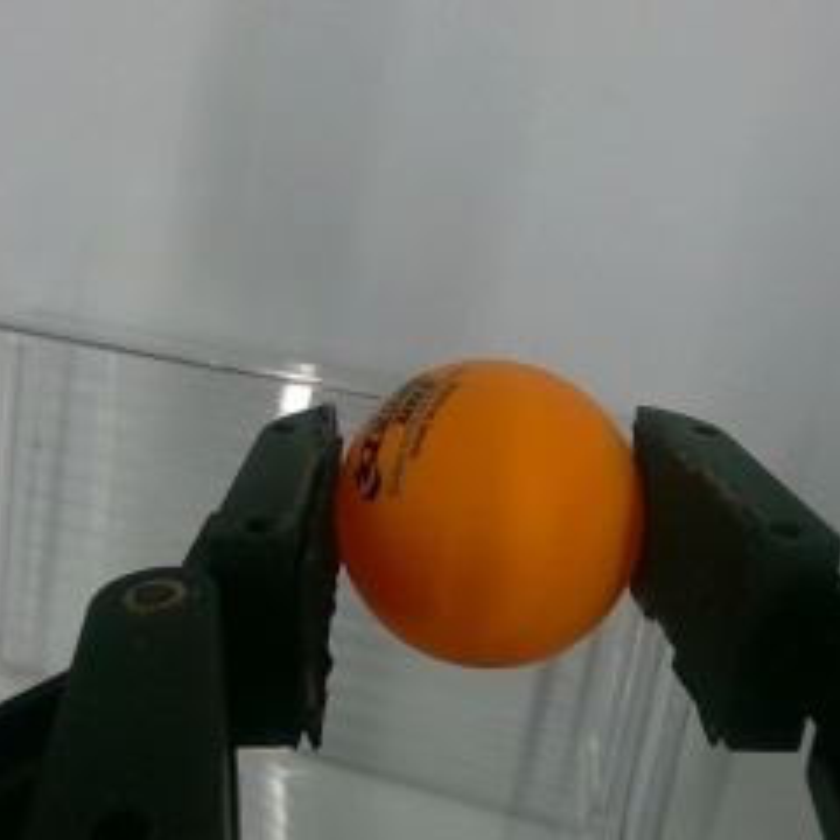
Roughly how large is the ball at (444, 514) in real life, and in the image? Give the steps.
Actual span ≈ 3.4 cm
Edge pixels: (337, 514), (642, 514)
Apparent span = 642 - 337 = 305 px
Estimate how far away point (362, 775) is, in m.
0.295
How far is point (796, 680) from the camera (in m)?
0.069
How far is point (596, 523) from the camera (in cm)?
7.9
